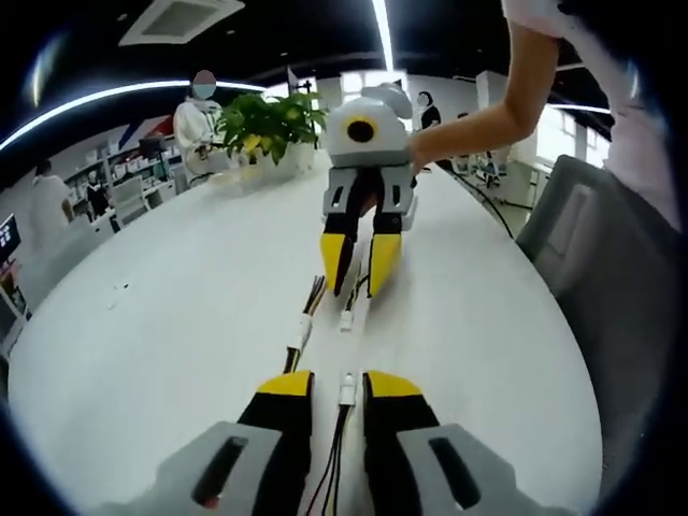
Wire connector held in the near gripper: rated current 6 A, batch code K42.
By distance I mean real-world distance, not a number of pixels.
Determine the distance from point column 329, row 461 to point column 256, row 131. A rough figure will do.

Best guess: 28 in.

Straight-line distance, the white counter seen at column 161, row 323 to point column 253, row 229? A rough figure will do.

I get 9 in.

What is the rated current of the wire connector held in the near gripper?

6 A

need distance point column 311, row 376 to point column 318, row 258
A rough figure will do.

About 7 in apart.

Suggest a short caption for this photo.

Two grippers handling wire connectors

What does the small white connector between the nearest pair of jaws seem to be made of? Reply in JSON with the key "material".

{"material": "plastic"}

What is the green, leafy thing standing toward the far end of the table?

A potted plant

